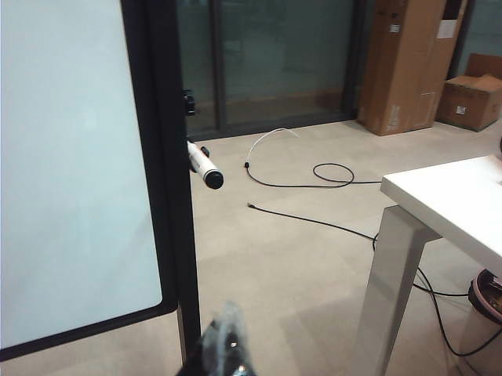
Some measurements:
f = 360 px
### Report fingertip-to-pen seen at <204, 166> range. Use inches.
7.9 inches

### Relative to the TCP, is the whiteboard seen at <70, 164> off to the right?
No

### How far in front of the tool tip does the whiteboard seen at <70, 164> sit along the tool axis, ignoring sideways offset? Use inches.
7.4 inches

